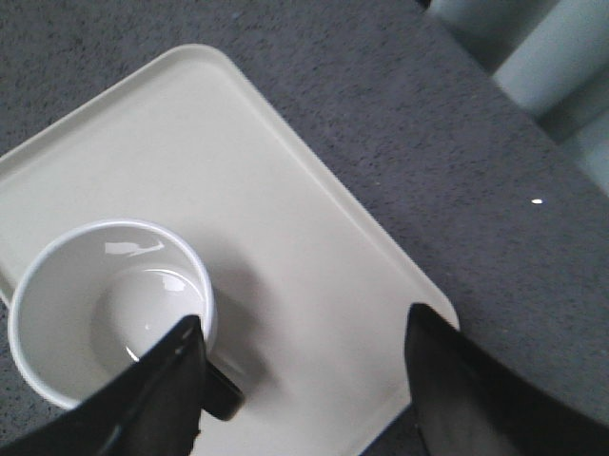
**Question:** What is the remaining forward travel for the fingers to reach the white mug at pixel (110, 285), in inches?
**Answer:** Roughly 6.5 in.

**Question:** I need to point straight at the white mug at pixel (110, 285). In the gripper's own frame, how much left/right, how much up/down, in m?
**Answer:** Go 0.125 m left and 0.074 m down.

